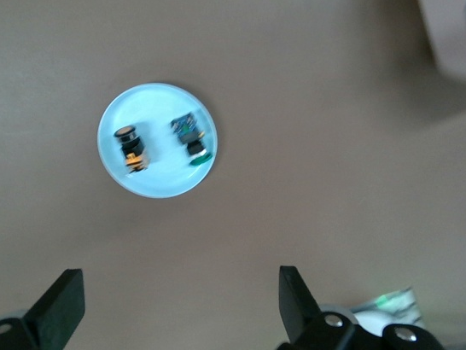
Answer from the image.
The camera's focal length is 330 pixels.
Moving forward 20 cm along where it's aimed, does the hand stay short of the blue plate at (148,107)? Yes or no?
Yes
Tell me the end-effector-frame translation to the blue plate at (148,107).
Left by 7.6 cm; up by 9.6 cm; forward by 35.9 cm
